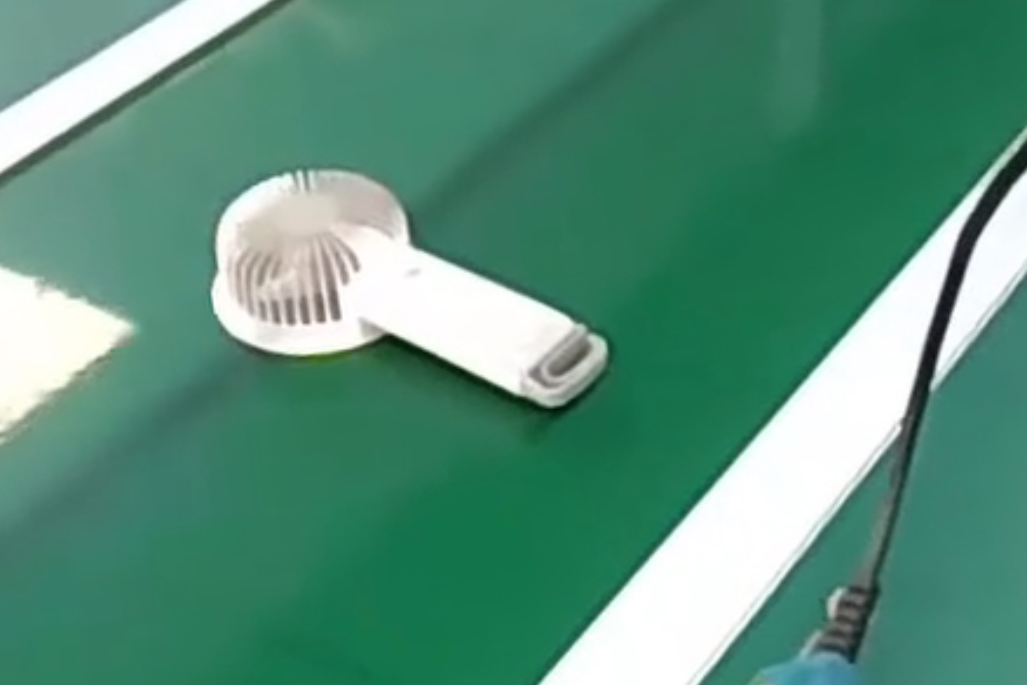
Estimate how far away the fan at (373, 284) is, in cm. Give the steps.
Endpoints: (215, 263), (606, 341)
Physical size ~ 16.3 cm
Size in the image = sqrt((606 - 215)**2 + (341 - 263)**2) = 399 px
Focal length ~ 1670 px
Depth = focal length * physical size / size in the image = 1670 * 16.3 / 399 = 68.2 cm
